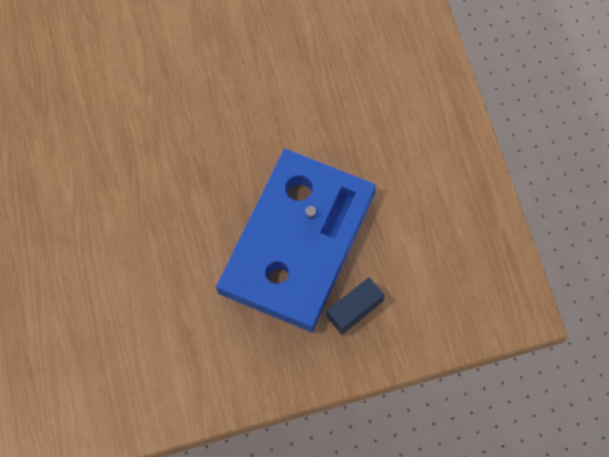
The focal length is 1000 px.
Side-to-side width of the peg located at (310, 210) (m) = 0.012 meters
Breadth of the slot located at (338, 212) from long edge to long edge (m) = 0.017 meters
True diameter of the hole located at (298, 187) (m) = 0.030 meters
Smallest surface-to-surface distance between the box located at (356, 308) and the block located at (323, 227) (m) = 0.007 meters
